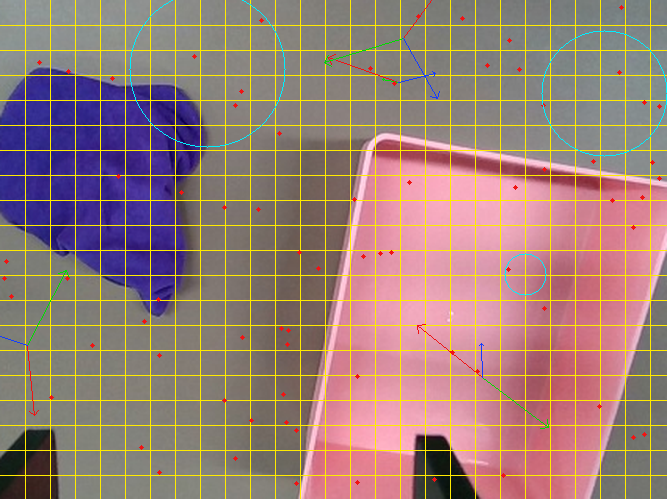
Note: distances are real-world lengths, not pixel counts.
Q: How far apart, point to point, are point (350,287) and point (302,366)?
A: 9.2 cm
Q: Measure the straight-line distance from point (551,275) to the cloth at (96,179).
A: 42.3 cm
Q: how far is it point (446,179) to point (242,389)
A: 27.9 cm
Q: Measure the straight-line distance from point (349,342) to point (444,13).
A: 31.0 cm
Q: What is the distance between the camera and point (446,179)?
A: 55.5 cm
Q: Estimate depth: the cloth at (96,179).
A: 50.9 cm
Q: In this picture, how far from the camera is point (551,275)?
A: 58.5 cm
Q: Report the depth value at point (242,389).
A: 59.4 cm
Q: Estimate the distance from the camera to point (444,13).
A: 52.3 cm
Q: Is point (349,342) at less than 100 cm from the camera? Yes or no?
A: yes
